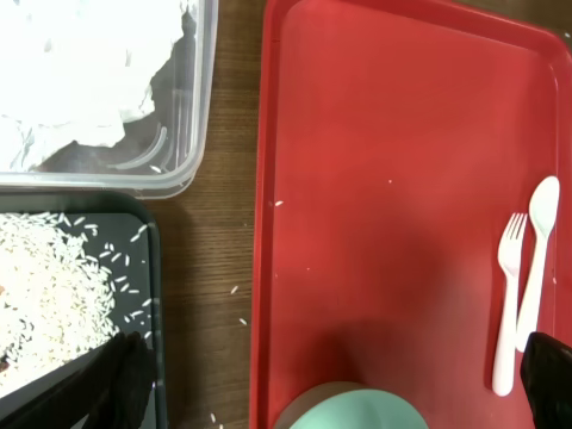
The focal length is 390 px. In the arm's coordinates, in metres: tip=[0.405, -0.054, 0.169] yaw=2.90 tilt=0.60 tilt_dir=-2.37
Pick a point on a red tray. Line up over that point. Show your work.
Red tray: at (421, 89)
Where the gripper would land: (246, 276)
Gap right in the image ≈ 0.137 m
Gap up in the image ≈ 0.147 m
Image right, in the arm's axes = (cos(yaw), sin(yaw)) = (cos(2.90), sin(2.90)) = (-0.971, 0.239)
Image up, in the arm's axes = (-sin(yaw), cos(yaw)) = (-0.239, -0.971)
Move = gap right * image right + gap up * image up = 0.137 * (-0.971, 0.239) + 0.147 * (-0.239, -0.971) = (-0.168, -0.110) m
Goal = tip + move = (0.405, -0.054) + (-0.168, -0.110) = (0.237, -0.164) m
Length of the move = sqrt((-0.168)^2 + (-0.110)^2) = 0.201 m
Lined up before moving (within 0.02 m)? 0.201 >= 0.02, so no
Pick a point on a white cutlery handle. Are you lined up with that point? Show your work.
White cutlery handle: at (532, 297)
Where the gripper would land: (246, 276)
Gap right in the image ≈ 0.246 m
Gap up in the image ≈ -0.026 m
Image right, in the arm's axes = (cos(yaw), sin(yaw)) = (cos(2.90), sin(2.90)) = (-0.971, 0.239)
Image up, in the arm's axes = (-sin(yaw), cos(yaw)) = (-0.239, -0.971)
Move = gap right * image right + gap up * image up = 0.246 * (-0.971, 0.239) + (-0.026) * (-0.239, -0.971) = (-0.233, 0.084) m
Goal = tip + move = (0.405, -0.054) + (-0.233, 0.084) = (0.172, 0.030) m
Length of the move = sqrt((-0.233)^2 + 0.084^2) = 0.248 m
Lined up (within 0.02 m)? 0.248 >= 0.02, so no
